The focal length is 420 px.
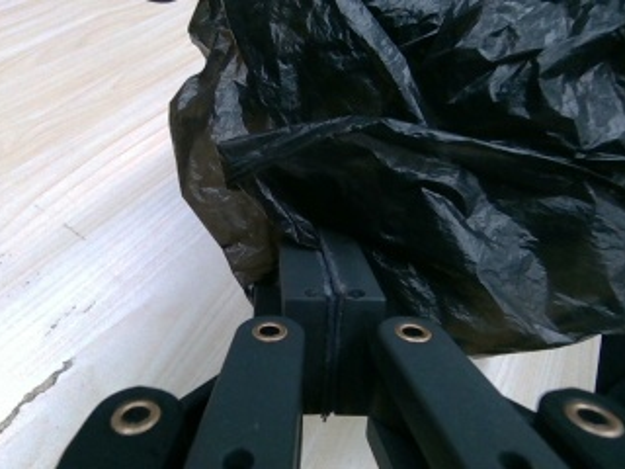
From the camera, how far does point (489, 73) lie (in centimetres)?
10.3

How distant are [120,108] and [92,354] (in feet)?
0.682

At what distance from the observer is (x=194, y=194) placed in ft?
0.407

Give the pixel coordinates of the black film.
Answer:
[409,184]

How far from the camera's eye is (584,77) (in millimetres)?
104

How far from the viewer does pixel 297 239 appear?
102 millimetres

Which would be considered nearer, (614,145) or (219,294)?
(614,145)

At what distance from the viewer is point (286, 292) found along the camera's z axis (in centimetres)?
8.3

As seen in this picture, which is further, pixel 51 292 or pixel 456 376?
pixel 51 292

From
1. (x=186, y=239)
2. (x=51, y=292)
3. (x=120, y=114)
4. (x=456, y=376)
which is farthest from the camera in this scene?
(x=120, y=114)

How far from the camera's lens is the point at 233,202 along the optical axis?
113mm

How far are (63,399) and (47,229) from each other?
10.9 cm

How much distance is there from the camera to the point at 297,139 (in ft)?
0.302

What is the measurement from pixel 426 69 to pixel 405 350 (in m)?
0.073

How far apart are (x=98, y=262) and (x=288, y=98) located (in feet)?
0.643

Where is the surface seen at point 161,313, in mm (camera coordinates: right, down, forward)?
(-88, 46, 240)

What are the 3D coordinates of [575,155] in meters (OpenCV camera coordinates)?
(0.058, -0.018, 0.098)

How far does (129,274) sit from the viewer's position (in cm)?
24.9
